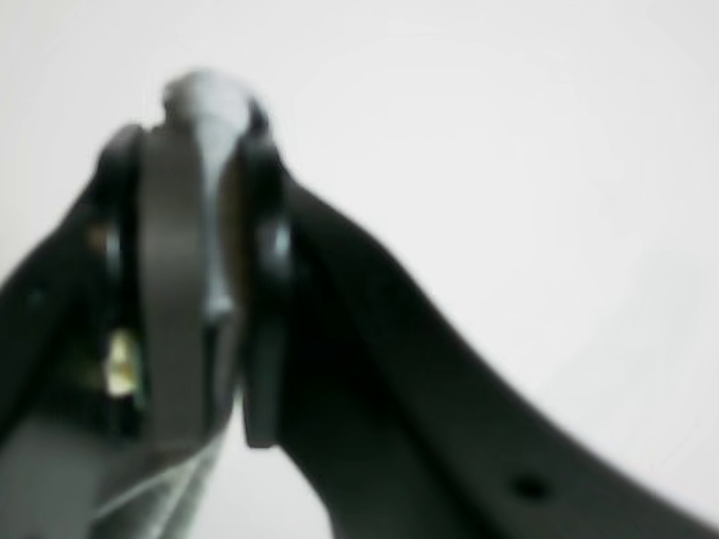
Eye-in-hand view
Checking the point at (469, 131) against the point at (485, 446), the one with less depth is the point at (485, 446).
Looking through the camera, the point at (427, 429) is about 6.8 centimetres away.
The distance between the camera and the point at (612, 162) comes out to 57.3 centimetres.
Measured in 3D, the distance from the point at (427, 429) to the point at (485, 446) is 0.5 centimetres.
